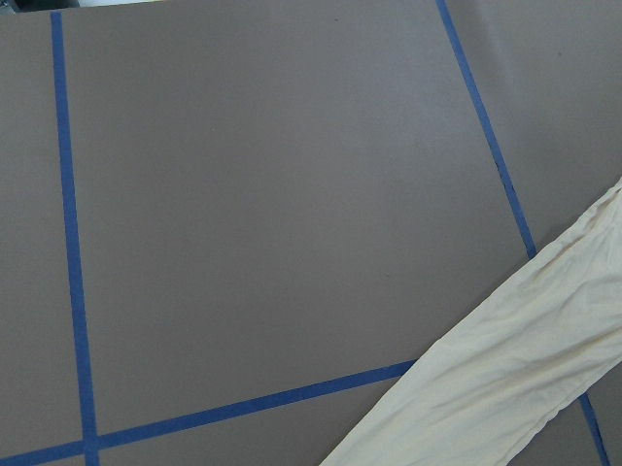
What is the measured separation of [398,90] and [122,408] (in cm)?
38.1

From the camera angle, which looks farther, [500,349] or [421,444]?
[500,349]

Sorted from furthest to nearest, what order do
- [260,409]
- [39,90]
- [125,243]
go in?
[39,90] → [125,243] → [260,409]

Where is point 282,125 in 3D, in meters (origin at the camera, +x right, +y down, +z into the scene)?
(-0.028, -0.105, 0.430)

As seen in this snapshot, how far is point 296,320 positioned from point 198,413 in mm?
104

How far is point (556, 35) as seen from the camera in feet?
1.670

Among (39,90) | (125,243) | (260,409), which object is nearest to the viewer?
(260,409)

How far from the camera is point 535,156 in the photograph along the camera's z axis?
458 millimetres

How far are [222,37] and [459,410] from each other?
409 millimetres

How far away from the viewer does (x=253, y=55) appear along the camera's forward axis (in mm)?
449

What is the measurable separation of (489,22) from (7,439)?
0.596 metres

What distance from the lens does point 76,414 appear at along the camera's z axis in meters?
0.338

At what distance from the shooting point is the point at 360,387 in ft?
1.215

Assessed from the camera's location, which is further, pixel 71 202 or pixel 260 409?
pixel 71 202

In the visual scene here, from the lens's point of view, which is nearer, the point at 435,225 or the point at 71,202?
the point at 71,202

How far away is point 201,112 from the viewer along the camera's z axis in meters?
0.423

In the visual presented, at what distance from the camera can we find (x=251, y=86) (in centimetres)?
43.8

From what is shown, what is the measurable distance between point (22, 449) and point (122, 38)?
365 mm

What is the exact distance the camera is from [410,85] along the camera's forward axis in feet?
1.520

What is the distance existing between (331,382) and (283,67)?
30.2 centimetres

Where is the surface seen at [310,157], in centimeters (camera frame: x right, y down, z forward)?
(-0.1, -7.3, 42.5)

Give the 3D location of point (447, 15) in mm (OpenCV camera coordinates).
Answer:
(150, -243, 497)

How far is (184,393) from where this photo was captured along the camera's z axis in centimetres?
35.2
